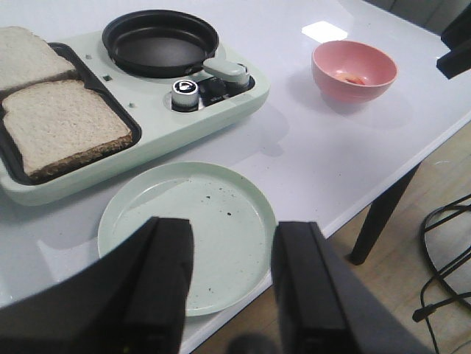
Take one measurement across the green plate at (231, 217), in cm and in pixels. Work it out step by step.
True size ≈ 18.2 cm
Edge pixels: (126, 184), (263, 278)
Size in the image = √((263 − 126)² + (278 − 184)²) = 166 px
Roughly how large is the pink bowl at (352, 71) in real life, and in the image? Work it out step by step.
True size ≈ 13.4 cm
Edge pixels: (311, 65), (394, 79)
Size in the image = √((394 − 311)² + (79 − 65)²) = 84 px
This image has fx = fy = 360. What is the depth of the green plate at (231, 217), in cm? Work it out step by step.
Distance from the camera = focal length × true size / size in the image = 360 × 18.2 / 166 = 39.5 cm
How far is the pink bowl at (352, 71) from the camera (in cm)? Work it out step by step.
Distance from the camera = focal length × true size / size in the image = 360 × 13.4 / 84 = 57.4 cm
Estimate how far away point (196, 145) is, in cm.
49.2
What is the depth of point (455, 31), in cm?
40.1
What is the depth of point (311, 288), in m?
0.082
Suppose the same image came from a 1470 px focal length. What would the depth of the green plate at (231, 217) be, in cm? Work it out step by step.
Distance from the camera = focal length × true size / size in the image = 1470 × 18.2 / 166 = 161.2 cm
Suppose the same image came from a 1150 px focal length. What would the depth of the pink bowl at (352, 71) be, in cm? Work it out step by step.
Distance from the camera = focal length × true size / size in the image = 1150 × 13.4 / 84 = 183.5 cm
